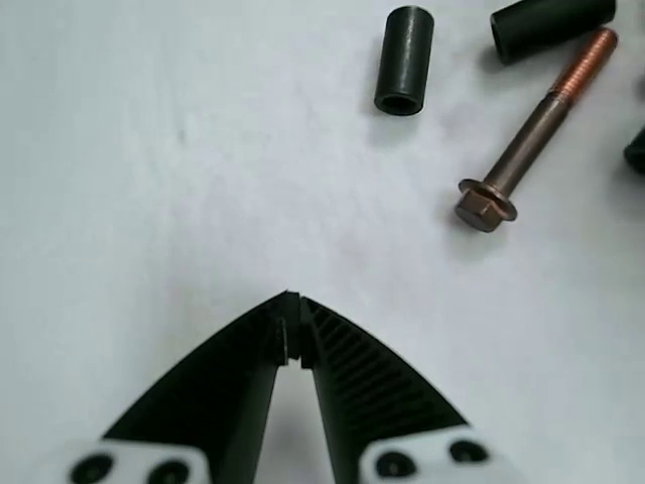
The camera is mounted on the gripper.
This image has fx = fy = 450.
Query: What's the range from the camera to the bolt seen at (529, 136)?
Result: 14.2 cm
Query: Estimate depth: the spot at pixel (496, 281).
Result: 14.5 cm
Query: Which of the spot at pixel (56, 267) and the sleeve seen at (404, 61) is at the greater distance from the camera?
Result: the spot at pixel (56, 267)
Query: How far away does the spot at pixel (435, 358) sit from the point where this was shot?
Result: 14.6 cm
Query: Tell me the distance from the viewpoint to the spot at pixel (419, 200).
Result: 16.0 cm
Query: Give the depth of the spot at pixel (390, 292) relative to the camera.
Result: 15.6 cm
